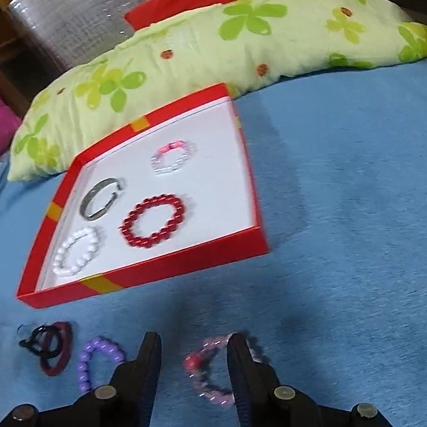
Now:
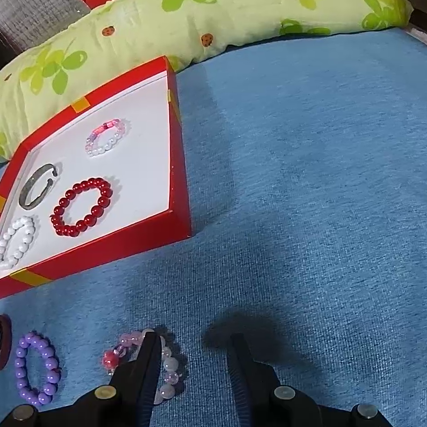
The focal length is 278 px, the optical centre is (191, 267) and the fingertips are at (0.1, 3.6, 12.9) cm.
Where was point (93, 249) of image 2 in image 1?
[171, 260]
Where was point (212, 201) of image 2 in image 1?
[285, 221]
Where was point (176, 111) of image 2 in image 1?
[242, 136]
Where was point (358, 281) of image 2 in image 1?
[412, 291]
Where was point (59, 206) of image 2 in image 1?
[130, 218]
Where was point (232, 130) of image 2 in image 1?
[296, 158]
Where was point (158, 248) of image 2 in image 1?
[239, 261]
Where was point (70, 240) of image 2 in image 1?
[143, 251]
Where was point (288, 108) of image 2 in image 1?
[343, 140]
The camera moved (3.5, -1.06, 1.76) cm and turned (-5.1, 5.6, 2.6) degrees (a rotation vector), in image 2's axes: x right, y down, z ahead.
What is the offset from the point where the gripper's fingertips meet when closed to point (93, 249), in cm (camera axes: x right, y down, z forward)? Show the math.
Same point in image 1: (171, 260)
Lens distortion: too large to triangulate
Estimated depth ≈ 17.6 cm
Right of the camera ≈ -6.5 cm
Down from the camera ≈ -1.2 cm
Offset = (right, down, depth) - fingertips = (-6.5, -1.2, 17.6) - (0.1, 3.6, 12.9) = (-6.6, -4.8, 4.7) cm
Between the fingers? no
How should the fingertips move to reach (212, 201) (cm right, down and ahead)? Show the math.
Same point in image 1: (285, 221)
Lens distortion: too large to triangulate
Estimated depth ≈ 18.2 cm
Right of the camera ≈ 1.5 cm
Down from the camera ≈ -4.5 cm
Offset = (right, down, depth) - fingertips = (1.5, -4.5, 18.2) - (0.1, 3.6, 12.9) = (1.4, -8.1, 5.3) cm
Between the fingers? no
